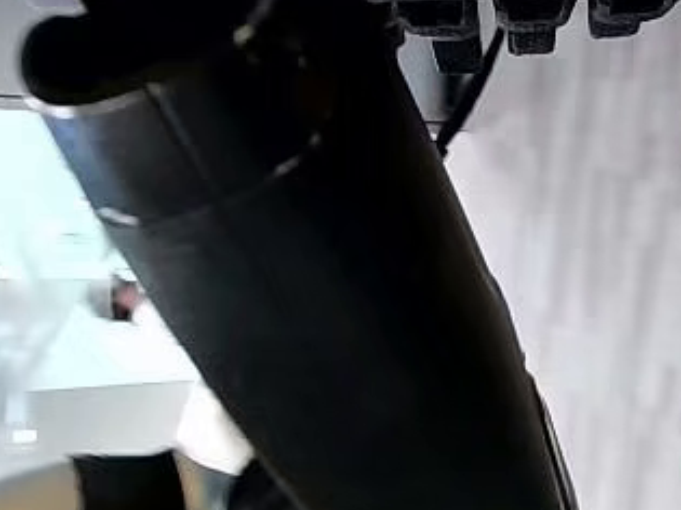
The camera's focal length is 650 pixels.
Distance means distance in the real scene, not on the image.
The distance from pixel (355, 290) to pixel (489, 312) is 2 cm.
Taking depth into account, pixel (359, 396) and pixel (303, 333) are 1 cm apart.
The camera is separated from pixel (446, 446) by 7 cm.
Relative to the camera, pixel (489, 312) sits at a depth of 7 cm.
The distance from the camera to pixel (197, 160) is 6 cm.
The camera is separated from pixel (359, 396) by 7 cm.
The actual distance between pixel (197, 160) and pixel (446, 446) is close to 4 cm.
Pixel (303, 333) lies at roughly 7 cm from the camera.
